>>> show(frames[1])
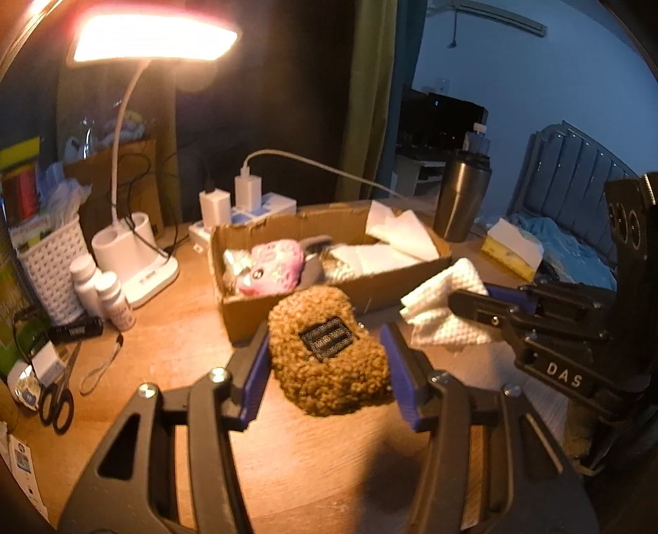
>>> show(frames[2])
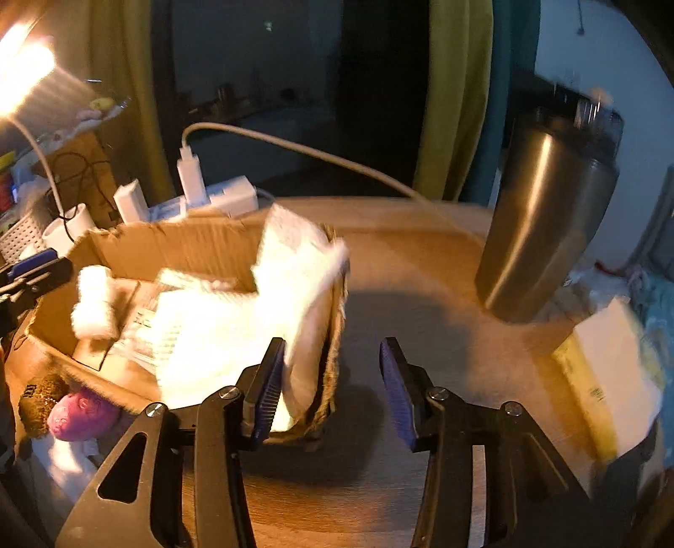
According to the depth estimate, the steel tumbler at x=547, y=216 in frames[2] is 12.1cm from the camera.
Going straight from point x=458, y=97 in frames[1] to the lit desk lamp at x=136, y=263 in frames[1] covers 221.3cm.
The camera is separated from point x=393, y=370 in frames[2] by 9.2cm.
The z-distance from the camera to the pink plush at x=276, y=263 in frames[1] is 22.4cm.
